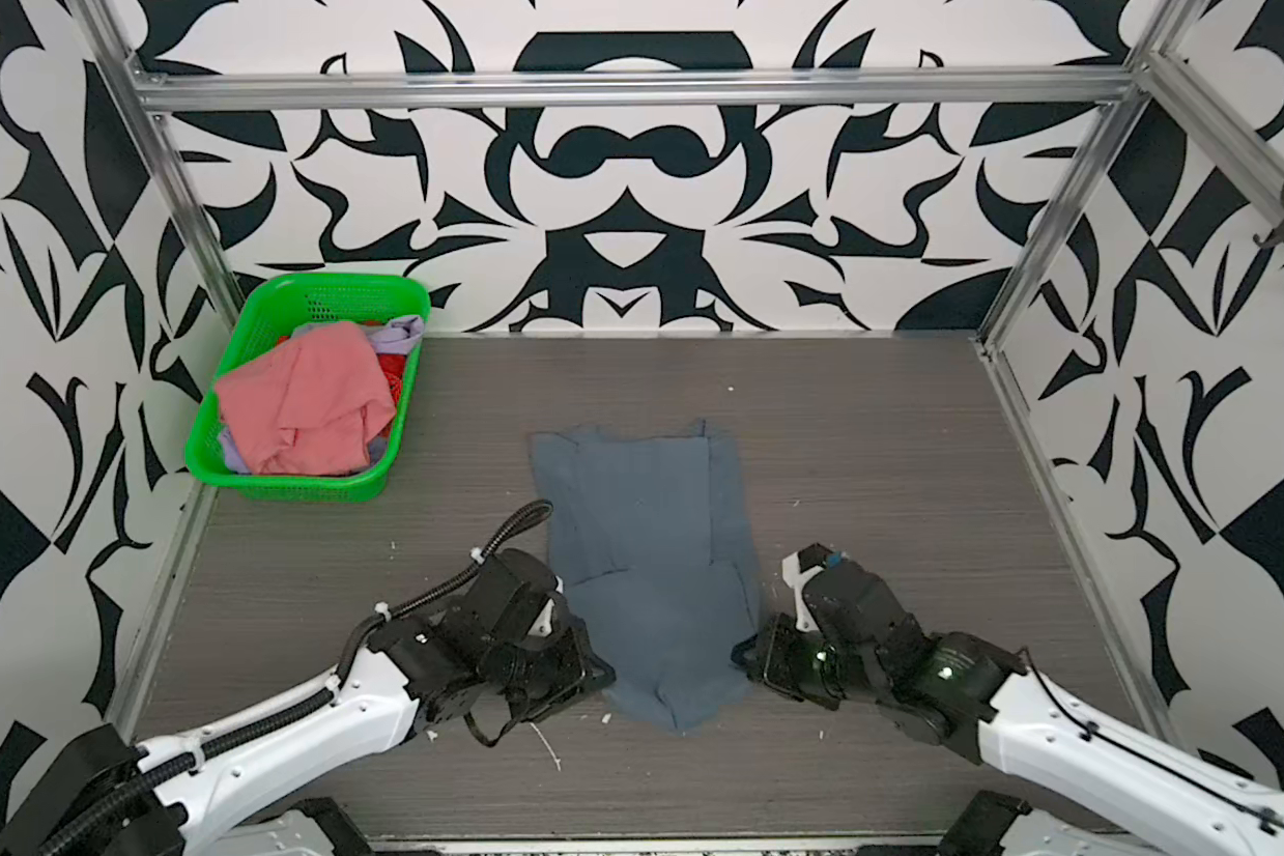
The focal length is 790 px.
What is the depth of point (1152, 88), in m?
0.898
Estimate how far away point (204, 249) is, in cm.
111.2
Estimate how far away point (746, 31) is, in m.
0.920
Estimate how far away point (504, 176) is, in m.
1.072
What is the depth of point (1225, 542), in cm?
82.6
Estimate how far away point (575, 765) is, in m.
0.836
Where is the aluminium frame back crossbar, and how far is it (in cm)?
(904, 78), 97.9 cm
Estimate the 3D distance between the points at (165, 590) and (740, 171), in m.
0.938
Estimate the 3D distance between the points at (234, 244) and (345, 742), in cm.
85.6
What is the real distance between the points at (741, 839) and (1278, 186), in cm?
77.9
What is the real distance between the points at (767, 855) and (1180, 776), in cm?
41.8
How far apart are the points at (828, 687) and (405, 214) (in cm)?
82.4
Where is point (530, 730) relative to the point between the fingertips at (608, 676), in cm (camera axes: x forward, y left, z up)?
4.8, 8.5, -7.5
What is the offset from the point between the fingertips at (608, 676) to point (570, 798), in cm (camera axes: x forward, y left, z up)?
0.4, 3.9, -12.8
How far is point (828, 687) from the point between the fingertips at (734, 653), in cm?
14.4
